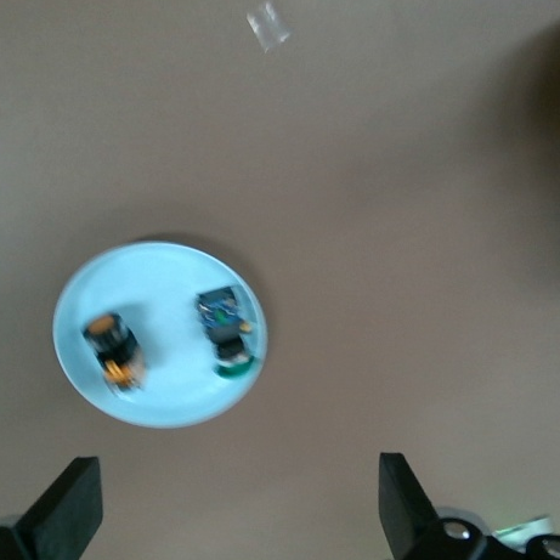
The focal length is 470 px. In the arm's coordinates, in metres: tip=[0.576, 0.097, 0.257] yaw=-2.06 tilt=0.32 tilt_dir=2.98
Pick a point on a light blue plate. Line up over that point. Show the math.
Light blue plate: pixel (148, 283)
Where the gripper would land: (226, 241)
Offset right in the picture ≈ -0.071 m
Offset up in the picture ≈ -0.033 m
Picture right, in the arm's axes = (cos(yaw), sin(yaw)) = (cos(-2.06), sin(-2.06)) = (-0.470, -0.883)
Picture up, in the arm's axes = (-sin(yaw), cos(yaw)) = (0.883, -0.470)
Move = offset right * picture right + offset up * picture up = -0.071 * (-0.470, -0.883) + (-0.033) * (0.883, -0.470) = (0.004, 0.078) m
Target = tip + move = (0.576, 0.097) + (0.004, 0.078) = (0.580, 0.175) m
Length of the move = sqrt(0.004^2 + 0.078^2) = 0.078 m
Lined up to begin with (within 0.02 m)? 0.078 >= 0.02, so no
